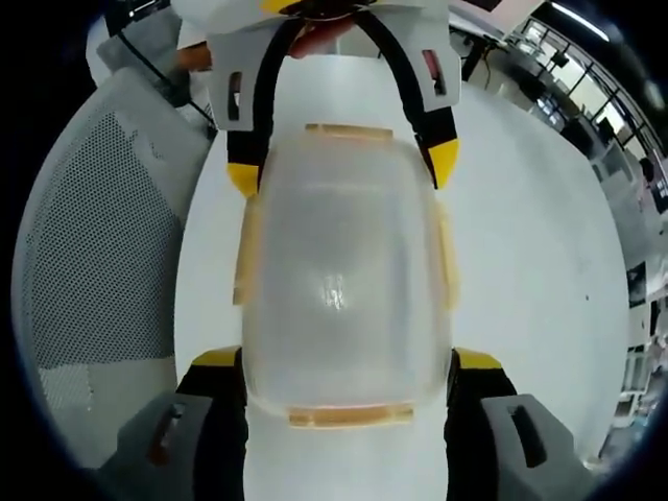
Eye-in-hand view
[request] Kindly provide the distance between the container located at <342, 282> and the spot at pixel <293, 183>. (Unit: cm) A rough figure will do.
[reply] Roughly 11 cm.
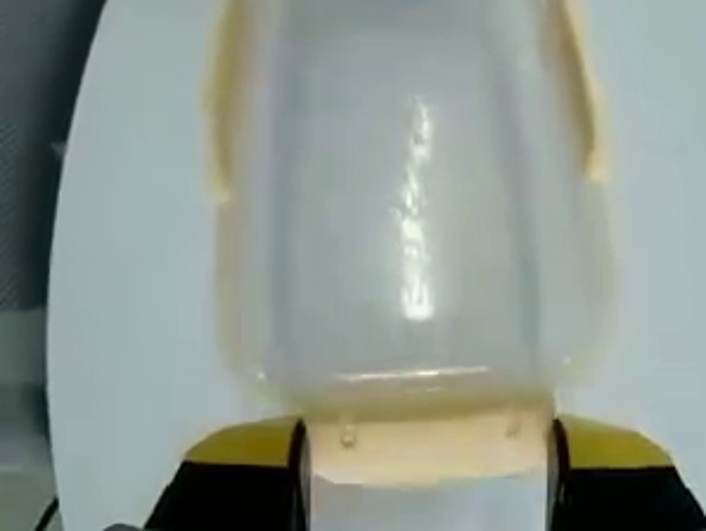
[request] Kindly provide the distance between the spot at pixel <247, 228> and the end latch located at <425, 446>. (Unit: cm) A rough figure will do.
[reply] Roughly 13 cm.
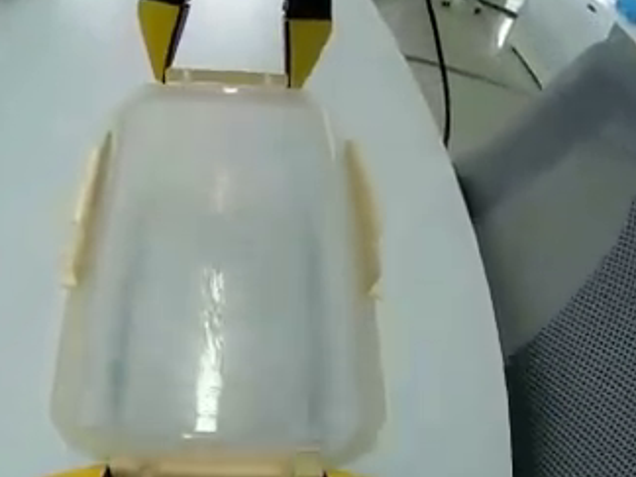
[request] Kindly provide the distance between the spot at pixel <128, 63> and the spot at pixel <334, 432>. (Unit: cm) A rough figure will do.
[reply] Roughly 33 cm.
